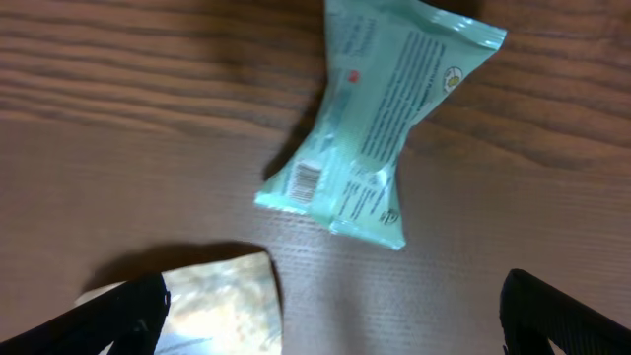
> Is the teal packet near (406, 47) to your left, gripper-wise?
no
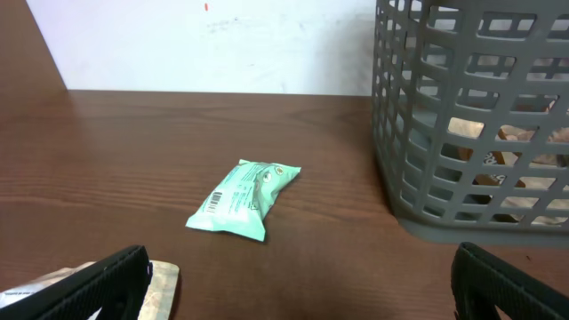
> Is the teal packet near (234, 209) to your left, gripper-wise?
yes
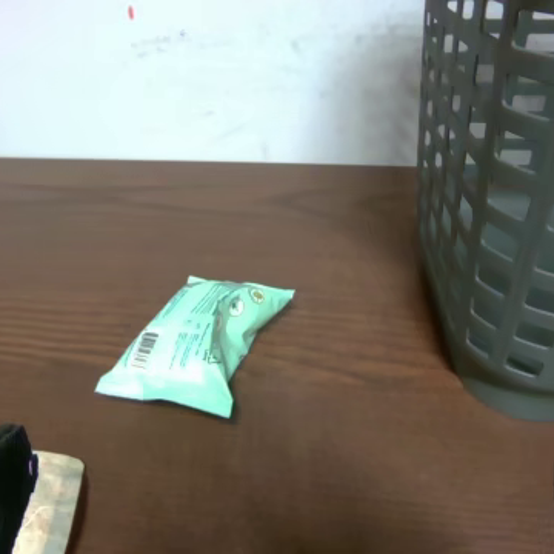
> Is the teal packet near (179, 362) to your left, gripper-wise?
yes
